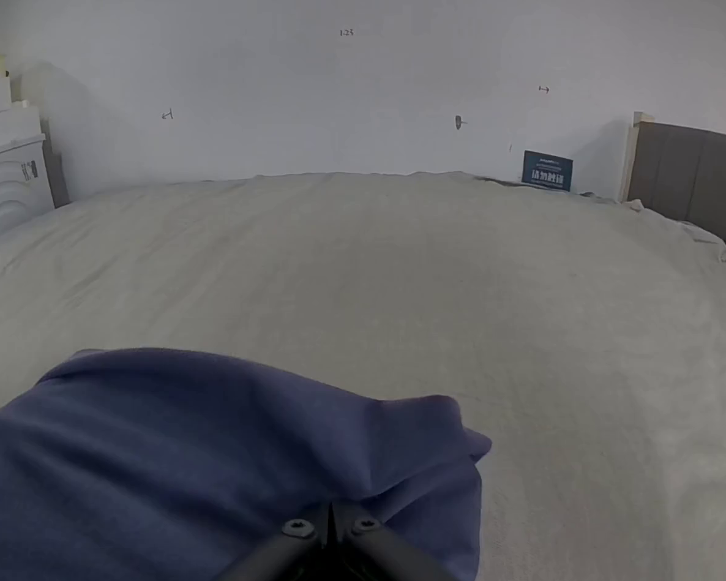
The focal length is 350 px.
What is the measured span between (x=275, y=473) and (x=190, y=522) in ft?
0.125

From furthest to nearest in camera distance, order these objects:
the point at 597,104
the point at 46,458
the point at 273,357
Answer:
the point at 597,104
the point at 273,357
the point at 46,458

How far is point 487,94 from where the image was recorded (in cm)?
94.7

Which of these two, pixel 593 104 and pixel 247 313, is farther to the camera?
pixel 593 104

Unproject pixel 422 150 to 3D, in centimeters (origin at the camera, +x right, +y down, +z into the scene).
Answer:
(18.9, -44.2, 104.5)

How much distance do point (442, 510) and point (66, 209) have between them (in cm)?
137.0

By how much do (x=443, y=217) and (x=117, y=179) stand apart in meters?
1.317

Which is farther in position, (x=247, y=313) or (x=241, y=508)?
(x=247, y=313)

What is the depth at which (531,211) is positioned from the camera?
561mm

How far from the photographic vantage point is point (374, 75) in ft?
3.135

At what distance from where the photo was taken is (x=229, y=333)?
226 millimetres

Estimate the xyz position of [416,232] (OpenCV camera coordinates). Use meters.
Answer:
(0.064, -0.070, 0.416)

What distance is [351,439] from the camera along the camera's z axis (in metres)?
0.116

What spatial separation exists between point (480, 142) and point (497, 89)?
0.609 ft

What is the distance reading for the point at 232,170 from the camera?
43.69 inches

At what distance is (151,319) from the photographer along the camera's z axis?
0.241 meters

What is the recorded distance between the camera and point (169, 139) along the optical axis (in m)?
1.071

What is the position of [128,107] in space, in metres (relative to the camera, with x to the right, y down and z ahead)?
(-0.848, -0.738, 1.014)

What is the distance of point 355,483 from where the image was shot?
10.6 centimetres

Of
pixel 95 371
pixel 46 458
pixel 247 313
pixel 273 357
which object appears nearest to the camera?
pixel 46 458

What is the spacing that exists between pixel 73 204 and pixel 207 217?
0.943 meters

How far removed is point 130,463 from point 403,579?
0.114 metres

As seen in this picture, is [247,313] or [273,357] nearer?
[273,357]
